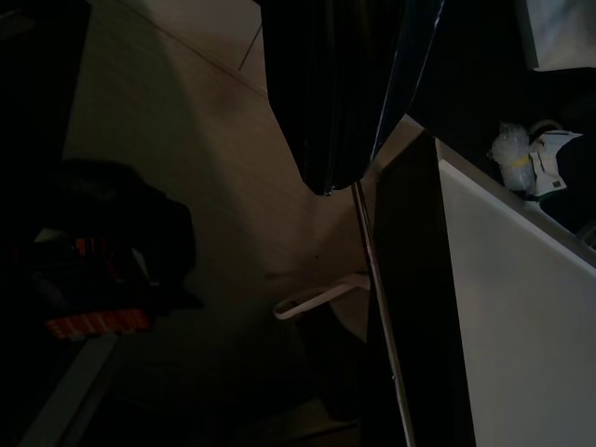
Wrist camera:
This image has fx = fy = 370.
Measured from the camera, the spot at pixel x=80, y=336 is 110.4 cm away.
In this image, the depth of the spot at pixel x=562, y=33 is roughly 58.9 cm.
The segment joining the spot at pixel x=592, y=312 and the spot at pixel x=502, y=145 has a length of 40.9 cm.
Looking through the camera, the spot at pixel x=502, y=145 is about 75.8 cm away.
